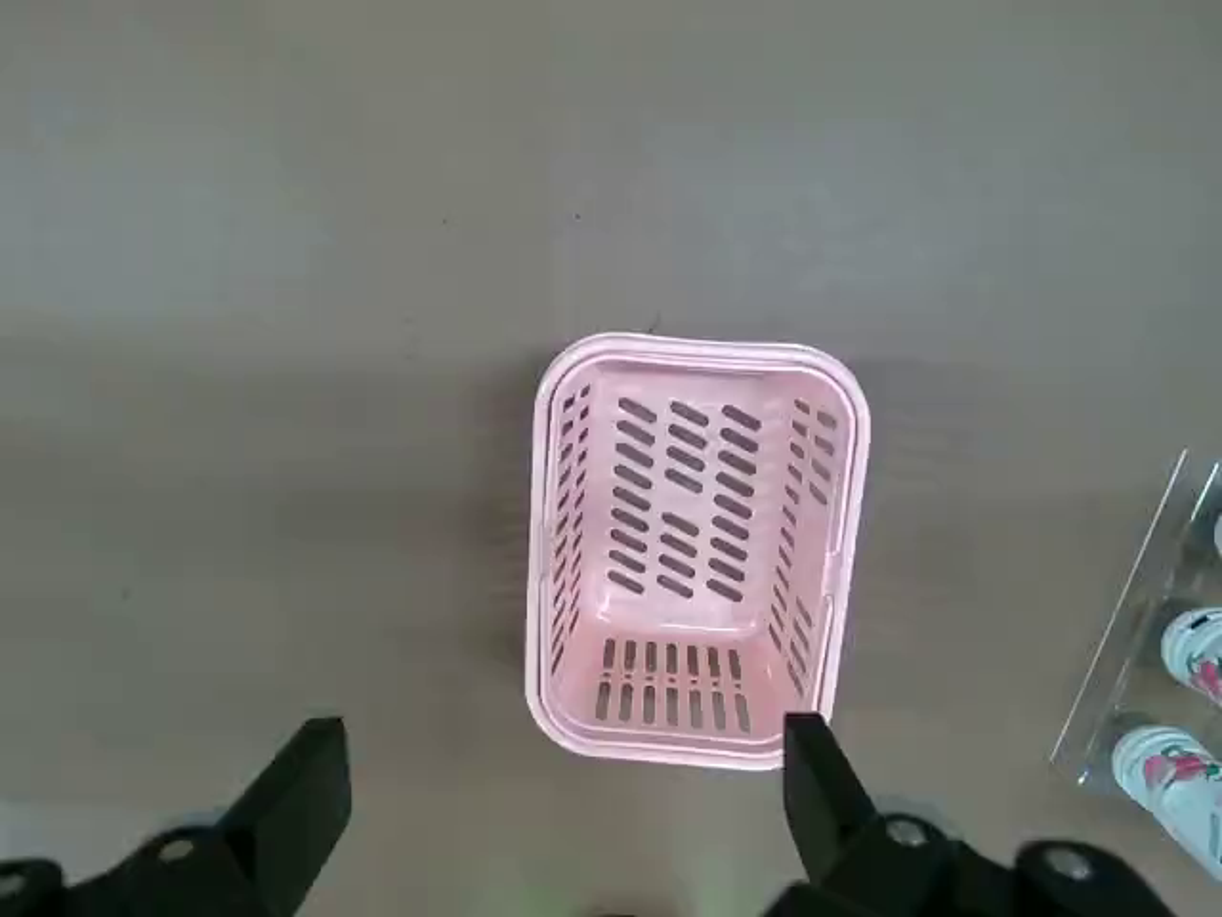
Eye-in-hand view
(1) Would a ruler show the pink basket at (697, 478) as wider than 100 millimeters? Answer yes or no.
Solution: Yes
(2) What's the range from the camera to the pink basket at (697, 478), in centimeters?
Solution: Around 59.7 centimeters
